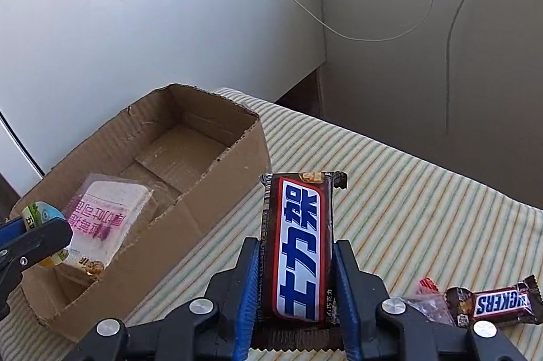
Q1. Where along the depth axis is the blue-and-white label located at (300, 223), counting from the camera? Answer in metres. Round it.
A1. Roughly 0.11 metres from the viewpoint.

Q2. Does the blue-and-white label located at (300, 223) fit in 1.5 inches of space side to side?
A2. Yes

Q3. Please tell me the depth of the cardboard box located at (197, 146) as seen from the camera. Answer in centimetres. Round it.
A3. It's 34 centimetres away.

